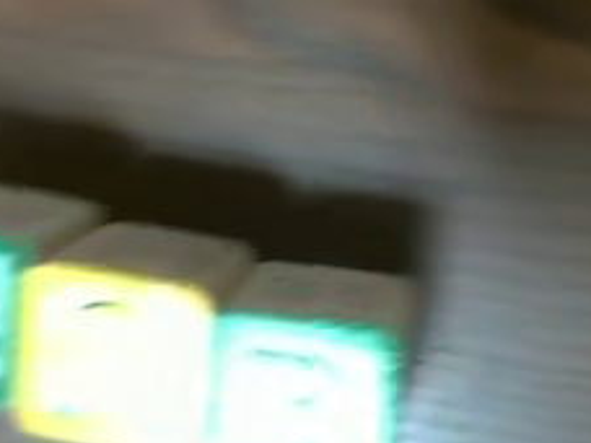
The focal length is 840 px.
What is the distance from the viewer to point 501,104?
0.147 meters

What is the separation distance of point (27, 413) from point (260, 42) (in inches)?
2.95

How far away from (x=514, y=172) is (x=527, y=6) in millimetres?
29

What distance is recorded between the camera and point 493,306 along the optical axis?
0.506 feet

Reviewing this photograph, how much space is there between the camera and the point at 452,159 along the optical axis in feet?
0.494

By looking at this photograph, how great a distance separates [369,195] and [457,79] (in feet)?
0.087

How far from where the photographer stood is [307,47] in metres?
0.152

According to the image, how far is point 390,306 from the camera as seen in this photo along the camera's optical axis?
143 mm

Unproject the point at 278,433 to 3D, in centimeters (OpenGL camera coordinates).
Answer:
(-0.2, -3.4, -13.5)

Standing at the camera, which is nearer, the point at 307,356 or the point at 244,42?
the point at 307,356

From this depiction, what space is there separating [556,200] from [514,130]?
0.048 feet

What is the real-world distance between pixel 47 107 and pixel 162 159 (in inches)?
0.93

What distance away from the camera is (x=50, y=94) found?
0.538 ft

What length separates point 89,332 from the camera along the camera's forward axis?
138 millimetres

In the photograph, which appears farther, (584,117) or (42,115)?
(42,115)

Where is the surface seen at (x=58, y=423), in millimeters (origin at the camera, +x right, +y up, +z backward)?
(-39, -33, -143)

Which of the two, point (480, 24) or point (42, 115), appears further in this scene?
point (42, 115)

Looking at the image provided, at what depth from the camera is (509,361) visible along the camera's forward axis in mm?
156

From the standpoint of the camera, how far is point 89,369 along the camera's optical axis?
0.139 meters

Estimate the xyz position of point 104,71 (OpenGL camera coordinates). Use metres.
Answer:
(-0.034, 0.028, -0.161)

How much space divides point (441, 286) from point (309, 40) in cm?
5.1
